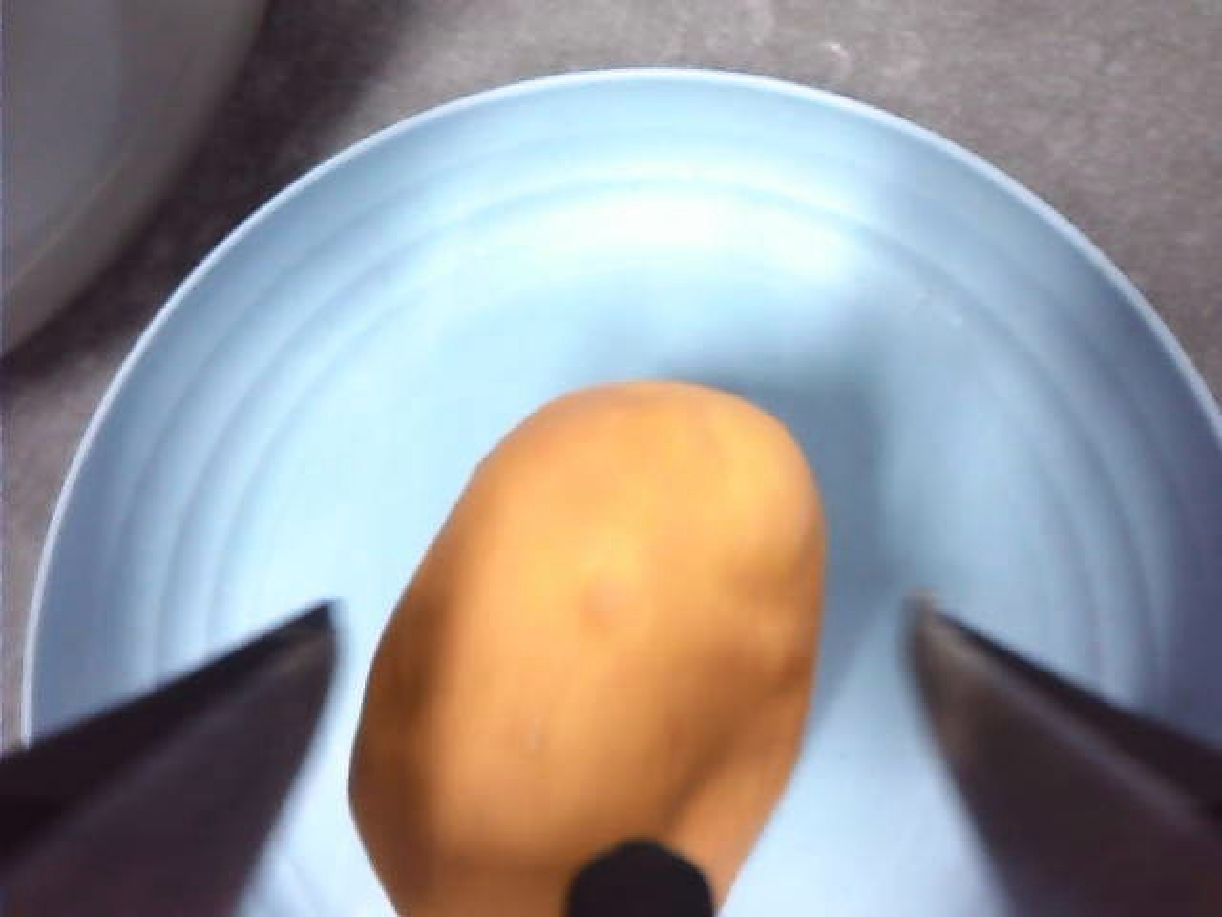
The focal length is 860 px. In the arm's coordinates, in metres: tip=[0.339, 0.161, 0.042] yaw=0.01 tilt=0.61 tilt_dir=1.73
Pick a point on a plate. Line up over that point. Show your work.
Plate: pixel (766, 239)
Going straight down, the gripper lands at: (625, 621)
Gap right in the picture ≈ 0.025 m
Gap up in the picture ≈ 0.072 m
Picture right, in the arm's axes = (cos(yaw), sin(yaw)) = (cos(0.01), sin(0.01)) = (1.000, 0.010)
Picture up, in the arm's axes = (-sin(yaw), cos(yaw)) = (-0.010, 1.000)
Move = gap right × picture right + gap up × picture up = 0.025 × (1.000, 0.010) + 0.072 × (-0.010, 1.000) = (0.024, 0.072) m
Goal = tip + move = (0.339, 0.161) + (0.024, 0.072) = (0.363, 0.233) m
Distance to move = √(0.024² + 0.072²) = 0.076 m
Lined up already (within 0.02 m)? 0.076 ≥ 0.02, so no
